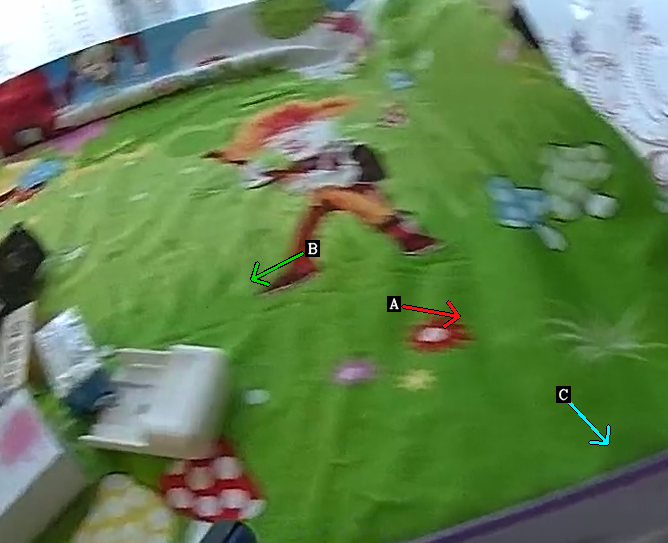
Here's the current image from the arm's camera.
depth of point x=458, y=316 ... 34.2 centimetres
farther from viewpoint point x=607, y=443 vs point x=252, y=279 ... point x=252, y=279
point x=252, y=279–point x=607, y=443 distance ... 24.2 centimetres
